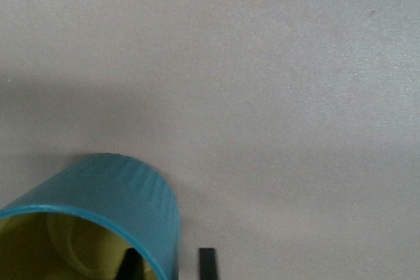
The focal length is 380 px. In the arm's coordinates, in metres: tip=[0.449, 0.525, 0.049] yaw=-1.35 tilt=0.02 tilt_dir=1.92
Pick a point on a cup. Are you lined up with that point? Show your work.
Cup: at (113, 189)
Spot straight below the gripper: (170, 268)
Offset right in the image: about -0.021 m
Offset up in the image: about 0.039 m
Image right, in the arm's axes = (cos(yaw), sin(yaw)) = (cos(-1.35), sin(-1.35)) = (0.219, -0.976)
Image up, in the arm's axes = (-sin(yaw), cos(yaw)) = (0.976, 0.219)
Move = offset right * image right + offset up * image up = -0.021 * (0.219, -0.976) + 0.039 * (0.976, 0.219) = (0.033, 0.029) m
Goal = tip + move = (0.449, 0.525) + (0.033, 0.029) = (0.482, 0.554) m
Distance to move = sqrt(0.033^2 + 0.029^2) = 0.044 m
Lined up (within 0.02 m)? 0.044 >= 0.02, so no
